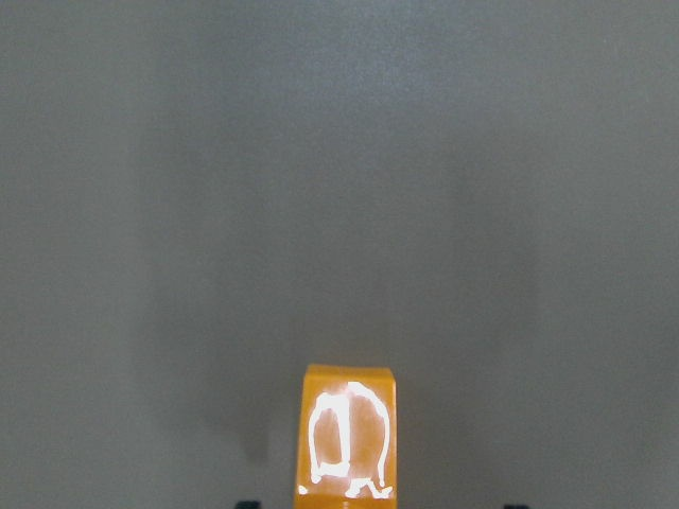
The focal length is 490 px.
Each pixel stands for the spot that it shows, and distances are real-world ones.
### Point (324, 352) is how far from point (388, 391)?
3.2 centimetres

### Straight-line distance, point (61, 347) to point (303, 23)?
15.4 centimetres

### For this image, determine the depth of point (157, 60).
18.8 centimetres

